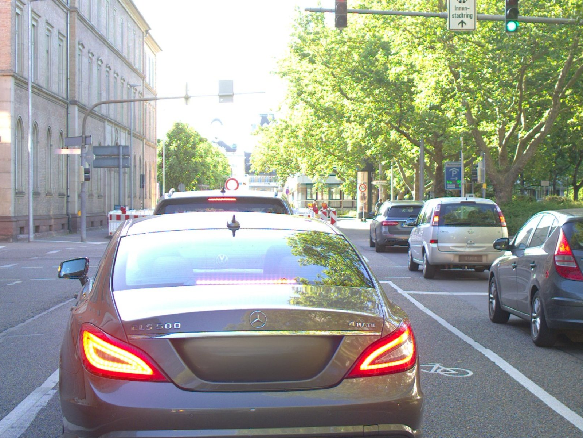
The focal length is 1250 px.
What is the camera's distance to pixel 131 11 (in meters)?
73.3

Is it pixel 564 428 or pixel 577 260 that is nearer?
pixel 564 428

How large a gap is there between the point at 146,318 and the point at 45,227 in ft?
131

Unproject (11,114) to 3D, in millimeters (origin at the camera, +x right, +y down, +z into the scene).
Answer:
(-9914, -3673, 44184)

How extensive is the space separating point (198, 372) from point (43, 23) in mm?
44669

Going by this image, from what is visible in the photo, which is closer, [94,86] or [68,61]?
[68,61]

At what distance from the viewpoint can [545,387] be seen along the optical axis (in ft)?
34.1

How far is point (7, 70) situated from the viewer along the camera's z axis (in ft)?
145

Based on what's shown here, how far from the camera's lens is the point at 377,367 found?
19.2ft

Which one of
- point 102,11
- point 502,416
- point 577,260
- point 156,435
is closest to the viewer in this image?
point 156,435

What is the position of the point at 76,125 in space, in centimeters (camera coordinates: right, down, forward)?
(-965, -418, 5596)

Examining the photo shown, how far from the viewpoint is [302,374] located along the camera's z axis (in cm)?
581

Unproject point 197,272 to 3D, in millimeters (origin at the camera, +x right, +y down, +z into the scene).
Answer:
(-489, 279, 6493)

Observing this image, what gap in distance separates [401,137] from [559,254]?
57.6m

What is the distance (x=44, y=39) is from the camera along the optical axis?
49.4 metres

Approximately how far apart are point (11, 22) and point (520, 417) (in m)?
37.9

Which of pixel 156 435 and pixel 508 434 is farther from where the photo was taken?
pixel 508 434

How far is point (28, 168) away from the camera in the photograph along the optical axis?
4647 cm

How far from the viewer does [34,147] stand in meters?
46.7

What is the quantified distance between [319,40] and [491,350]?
58.3m

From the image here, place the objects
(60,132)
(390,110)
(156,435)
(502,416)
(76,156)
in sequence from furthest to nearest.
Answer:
(390,110) > (76,156) > (60,132) > (502,416) > (156,435)

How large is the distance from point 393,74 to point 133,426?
6036 cm

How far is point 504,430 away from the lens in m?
8.36
